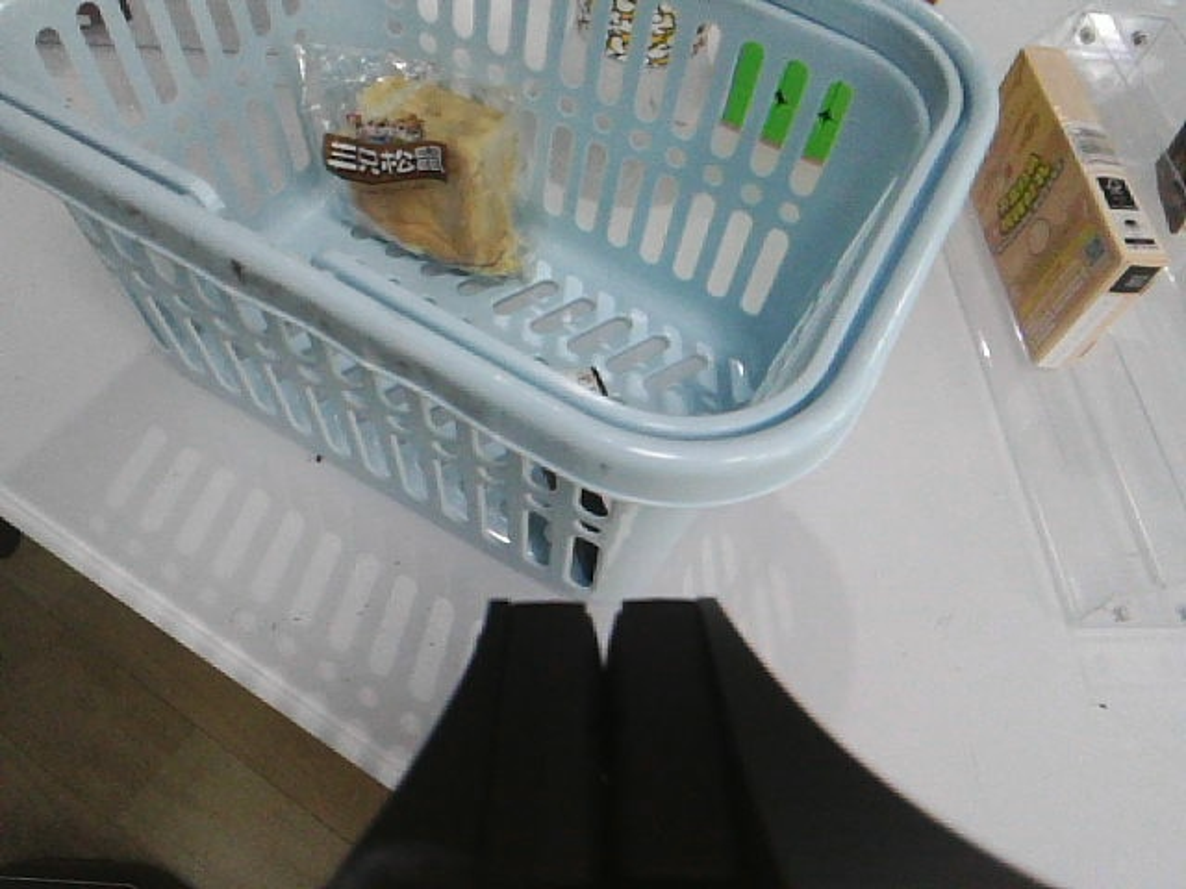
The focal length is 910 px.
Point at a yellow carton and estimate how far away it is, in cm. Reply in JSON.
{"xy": [1072, 241], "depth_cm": 45.3}
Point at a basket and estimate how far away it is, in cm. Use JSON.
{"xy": [747, 180], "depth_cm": 39.8}
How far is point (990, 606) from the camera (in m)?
0.412
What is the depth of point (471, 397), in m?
0.225
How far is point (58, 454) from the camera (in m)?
0.401
